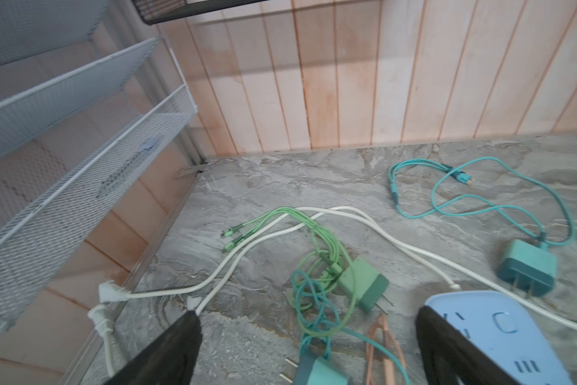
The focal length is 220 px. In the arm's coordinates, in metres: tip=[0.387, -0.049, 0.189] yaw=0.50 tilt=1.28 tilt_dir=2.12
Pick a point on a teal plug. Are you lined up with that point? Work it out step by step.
Teal plug: at (319, 369)
Spot straight below the gripper: below the image
Gap right in the image: about -0.009 m
Gap up in the image: about 0.009 m
Image right, in the arm's axes = (cos(yaw), sin(yaw)) = (cos(0.50), sin(0.50)) = (0.878, 0.479)
Image up, in the arm's axes = (-sin(yaw), cos(yaw)) = (-0.479, 0.878)
Move = gap right * image right + gap up * image up = -0.009 * (0.878, 0.479) + 0.009 * (-0.479, 0.878) = (-0.012, 0.004) m
Target = tip + move = (0.387, -0.049) + (-0.012, 0.004) = (0.375, -0.045) m
Distance to move = sqrt((-0.012)^2 + 0.004^2) = 0.013 m
Lined up (within 0.02 m)? 0.013 < 0.02, so yes
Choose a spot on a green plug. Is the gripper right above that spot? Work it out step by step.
Green plug: at (363, 284)
Spot straight below the gripper: below the image
Gap right in the image: about 0.045 m
Gap up in the image: about 0.082 m
Image right, in the arm's axes = (cos(yaw), sin(yaw)) = (cos(0.50), sin(0.50)) = (0.878, 0.479)
Image up, in the arm's axes = (-sin(yaw), cos(yaw)) = (-0.479, 0.878)
Move = gap right * image right + gap up * image up = 0.045 * (0.878, 0.479) + 0.082 * (-0.479, 0.878) = (0.000, 0.094) m
Target = tip + move = (0.387, -0.049) + (0.000, 0.094) = (0.387, 0.045) m
Distance to move = sqrt(0.000^2 + 0.094^2) = 0.094 m
Lined up (within 0.02 m)? 0.094 >= 0.02, so no
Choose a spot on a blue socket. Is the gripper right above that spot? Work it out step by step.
Blue socket: at (509, 331)
Spot straight below the gripper: below the image
Gap right in the image: about 0.168 m
Gap up in the image: about 0.030 m
Image right, in the arm's axes = (cos(yaw), sin(yaw)) = (cos(0.50), sin(0.50)) = (0.878, 0.479)
Image up, in the arm's axes = (-sin(yaw), cos(yaw)) = (-0.479, 0.878)
Move = gap right * image right + gap up * image up = 0.168 * (0.878, 0.479) + 0.030 * (-0.479, 0.878) = (0.133, 0.107) m
Target = tip + move = (0.387, -0.049) + (0.133, 0.107) = (0.520, 0.058) m
Distance to move = sqrt(0.133^2 + 0.107^2) = 0.171 m
Lined up (within 0.02 m)? 0.171 >= 0.02, so no
